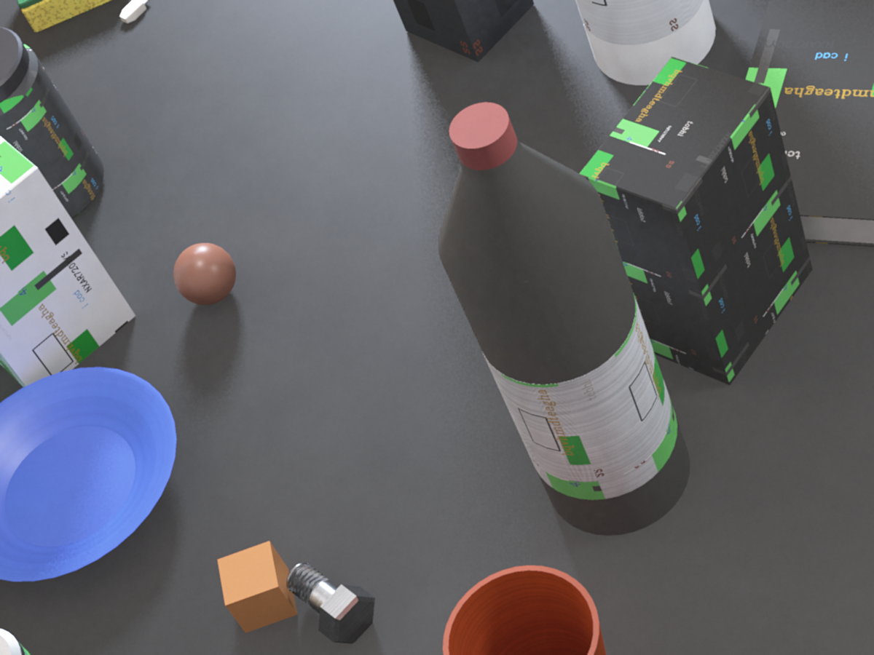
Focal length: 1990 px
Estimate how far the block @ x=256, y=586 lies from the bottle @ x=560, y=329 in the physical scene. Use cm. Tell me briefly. It comes to 28.0 centimeters.
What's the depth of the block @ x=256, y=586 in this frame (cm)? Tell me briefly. The block @ x=256, y=586 sits about 117.9 centimeters away.
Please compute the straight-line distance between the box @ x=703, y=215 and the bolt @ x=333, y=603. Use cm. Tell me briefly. ~31.1 centimeters
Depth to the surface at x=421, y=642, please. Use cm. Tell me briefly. Roughly 116.3 centimeters from the viewpoint.
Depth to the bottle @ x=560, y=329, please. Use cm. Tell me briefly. Close to 101.8 centimeters.
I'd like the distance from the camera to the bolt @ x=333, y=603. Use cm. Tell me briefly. It's 115.9 centimeters away.
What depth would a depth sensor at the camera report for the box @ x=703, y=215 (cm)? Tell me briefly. About 111.0 centimeters from the camera.
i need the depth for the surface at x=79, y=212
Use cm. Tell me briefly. Looks like 146.5 centimeters.
